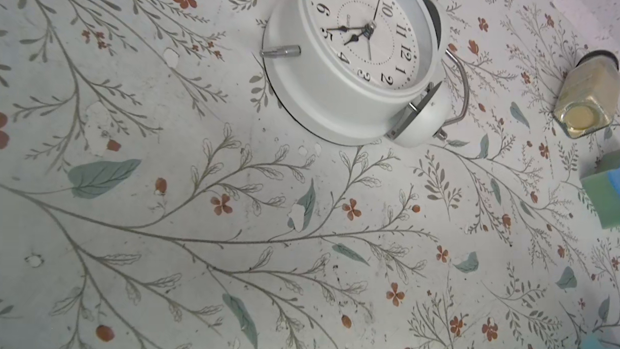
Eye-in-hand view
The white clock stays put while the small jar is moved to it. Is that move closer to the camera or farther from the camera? closer
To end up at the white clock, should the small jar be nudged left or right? left
